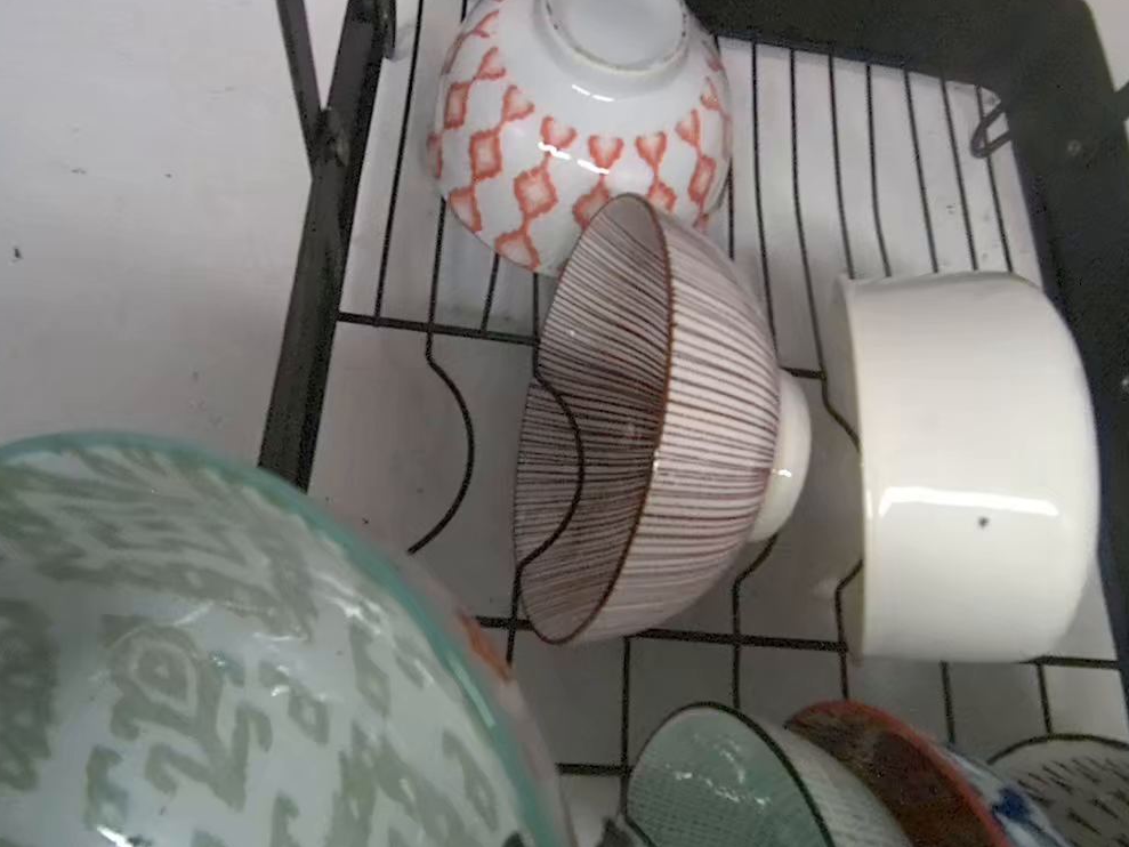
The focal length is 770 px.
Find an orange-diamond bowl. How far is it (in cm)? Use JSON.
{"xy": [579, 111], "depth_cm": 23.6}
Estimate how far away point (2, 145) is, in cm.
27.8
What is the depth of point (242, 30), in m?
0.314
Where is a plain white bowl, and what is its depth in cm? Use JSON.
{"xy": [969, 467], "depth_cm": 17.7}
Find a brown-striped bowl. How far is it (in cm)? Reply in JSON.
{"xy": [661, 433], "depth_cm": 15.7}
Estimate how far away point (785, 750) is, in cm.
16.4
